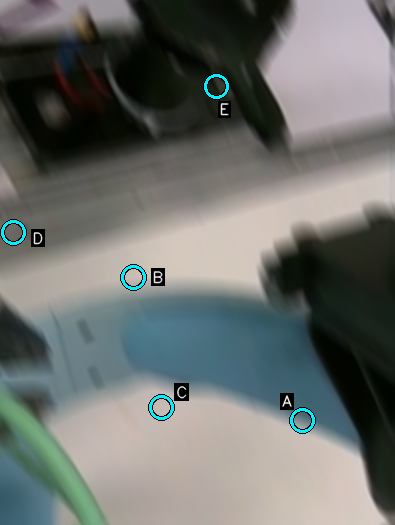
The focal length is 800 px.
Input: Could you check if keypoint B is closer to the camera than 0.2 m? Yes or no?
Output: No.
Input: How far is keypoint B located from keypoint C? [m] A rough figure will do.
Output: 0.09 m.
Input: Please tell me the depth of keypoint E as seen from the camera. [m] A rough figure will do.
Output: 0.61 m.
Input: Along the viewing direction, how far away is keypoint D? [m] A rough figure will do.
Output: 0.48 m.
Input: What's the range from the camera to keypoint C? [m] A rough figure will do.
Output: 0.46 m.
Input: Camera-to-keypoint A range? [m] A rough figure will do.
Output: 0.25 m.
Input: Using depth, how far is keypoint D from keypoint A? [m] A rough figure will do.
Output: 0.28 m.
